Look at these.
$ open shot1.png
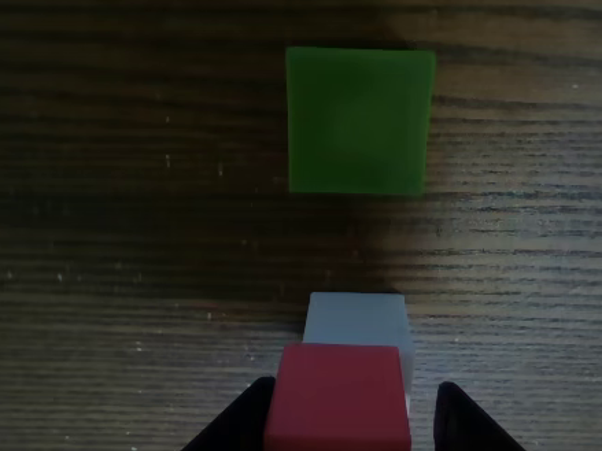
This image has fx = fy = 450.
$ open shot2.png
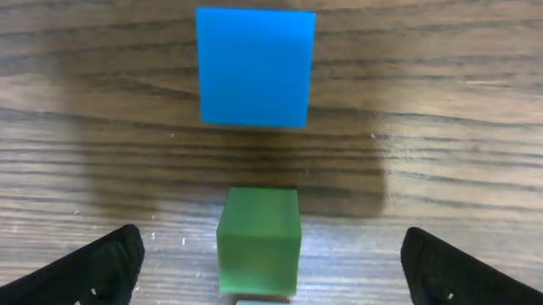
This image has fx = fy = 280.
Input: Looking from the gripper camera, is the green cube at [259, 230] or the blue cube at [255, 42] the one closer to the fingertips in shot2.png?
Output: the green cube
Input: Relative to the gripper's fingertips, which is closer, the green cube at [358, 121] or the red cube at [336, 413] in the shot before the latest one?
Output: the red cube
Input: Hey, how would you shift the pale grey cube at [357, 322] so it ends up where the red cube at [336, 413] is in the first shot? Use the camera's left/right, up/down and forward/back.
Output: left: 0.004 m; down: 0.011 m; back: 0.030 m
